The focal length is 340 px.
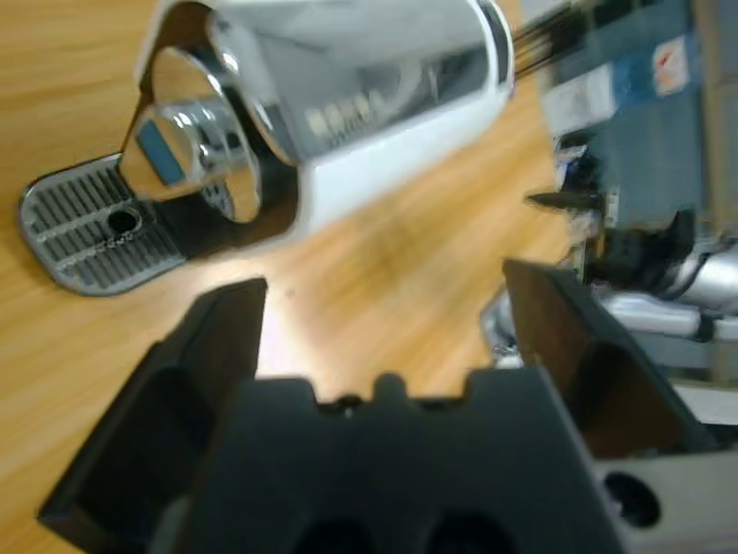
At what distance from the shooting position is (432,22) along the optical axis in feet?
0.540

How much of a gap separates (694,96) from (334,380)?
8.148 feet

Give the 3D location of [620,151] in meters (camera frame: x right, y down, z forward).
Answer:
(1.489, -0.900, 2.074)

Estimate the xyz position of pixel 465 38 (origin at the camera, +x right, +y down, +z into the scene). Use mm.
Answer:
(46, -136, 178)

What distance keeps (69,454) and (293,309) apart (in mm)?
201

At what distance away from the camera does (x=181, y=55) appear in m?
0.118

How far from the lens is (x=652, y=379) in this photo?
0.067 metres

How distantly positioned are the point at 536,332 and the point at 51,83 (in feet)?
1.109

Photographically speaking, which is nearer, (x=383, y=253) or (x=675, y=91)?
(x=383, y=253)

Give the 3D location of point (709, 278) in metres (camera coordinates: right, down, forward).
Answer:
(0.336, -0.021, 0.339)

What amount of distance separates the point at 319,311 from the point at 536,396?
339 millimetres

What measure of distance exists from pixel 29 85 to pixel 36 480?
0.866 feet

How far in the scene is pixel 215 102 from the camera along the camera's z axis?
12.3cm

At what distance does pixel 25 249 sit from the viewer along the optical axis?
21.8 cm

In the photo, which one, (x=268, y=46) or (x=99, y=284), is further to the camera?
(x=99, y=284)

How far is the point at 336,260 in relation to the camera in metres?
0.394

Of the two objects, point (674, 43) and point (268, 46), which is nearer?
point (268, 46)

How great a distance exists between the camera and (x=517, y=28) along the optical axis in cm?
71.1

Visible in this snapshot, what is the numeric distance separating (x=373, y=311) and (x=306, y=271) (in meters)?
0.108

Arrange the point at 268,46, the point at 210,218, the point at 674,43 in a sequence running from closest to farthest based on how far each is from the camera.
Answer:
the point at 268,46
the point at 210,218
the point at 674,43

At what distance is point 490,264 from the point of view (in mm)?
647

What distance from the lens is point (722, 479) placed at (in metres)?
0.046

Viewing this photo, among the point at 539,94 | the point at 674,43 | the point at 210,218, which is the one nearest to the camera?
the point at 210,218
